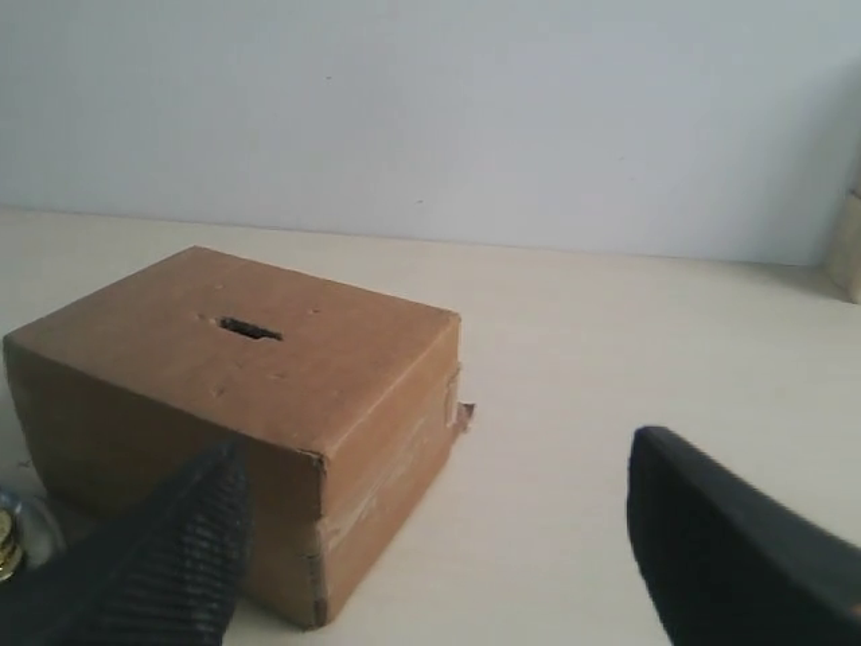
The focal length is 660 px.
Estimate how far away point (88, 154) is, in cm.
71.8
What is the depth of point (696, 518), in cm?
9.3
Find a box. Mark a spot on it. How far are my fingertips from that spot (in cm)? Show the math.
Where the fingertips would meet: pixel (437, 483), depth ≈ 12.0 cm
Box: pixel (242, 404), depth ≈ 28.9 cm
Forward = object depth - fingertip depth = 28.9 - 12.0 = 16.9 cm
Right of the fingertips ≈ -8.2 cm
Down from the fingertips ≈ 1.3 cm
Total distance = √(forward² + right² + down²) = √(16.9² + (-8.2)² + 1.3²) = 18.8 cm
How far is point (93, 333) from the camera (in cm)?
34.0
